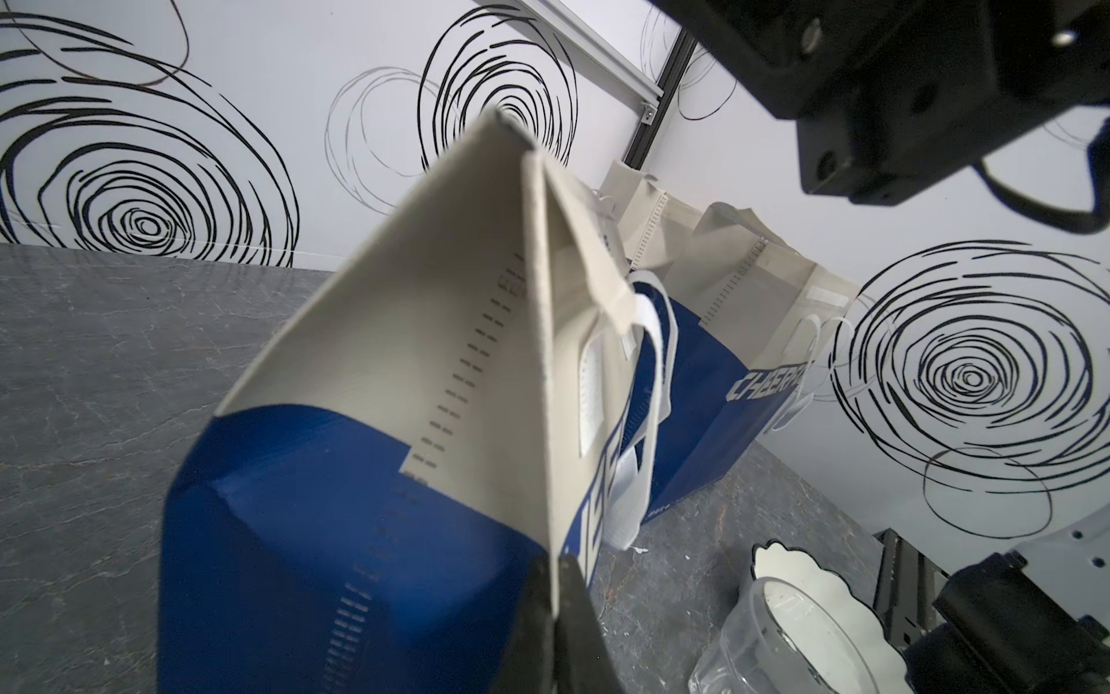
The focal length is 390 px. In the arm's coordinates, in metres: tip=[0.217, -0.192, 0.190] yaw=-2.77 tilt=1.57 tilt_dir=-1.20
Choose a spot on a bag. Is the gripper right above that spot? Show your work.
Bag: pixel (757, 302)
Going straight down, the gripper lands at: (551, 570)
Error right in the picture ≈ 0.158 m
Error up in the picture ≈ 0.231 m
Picture right, in the arm's axes = (cos(yaw), sin(yaw)) = (cos(-2.77), sin(-2.77)) = (-0.932, -0.363)
Picture up, in the arm's axes = (-sin(yaw), cos(yaw)) = (0.363, -0.932)
Move = error right × picture right + error up × picture up = 0.158 × (-0.932, -0.363) + 0.231 × (0.363, -0.932) = (-0.063, -0.273) m
Goal = tip + move = (0.217, -0.192) + (-0.063, -0.273) = (0.154, -0.465) m
Length of the move = √((-0.063)² + (-0.273)²) = 0.280 m
Lined up (within 0.02 m)? 0.280 ≥ 0.02, so no
